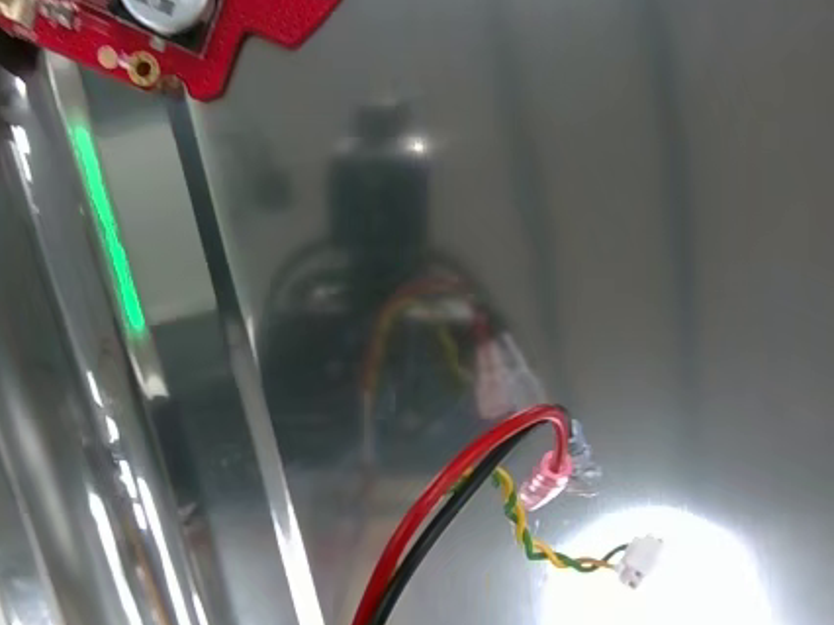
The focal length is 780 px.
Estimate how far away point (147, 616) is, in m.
0.18
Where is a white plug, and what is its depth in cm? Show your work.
Position in the image: (639, 559)
Edge pixels: (626, 586), (651, 537)
Span in pixels = √((651 − 626)² + (586 − 537)²) = 55 px
Actual span ≈ 1.3 cm
Depth = focal length × actual span ÷ span in pixels = 780 × 1.3 ÷ 55 = 18.4 cm
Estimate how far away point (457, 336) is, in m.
0.17
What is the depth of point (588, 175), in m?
0.16
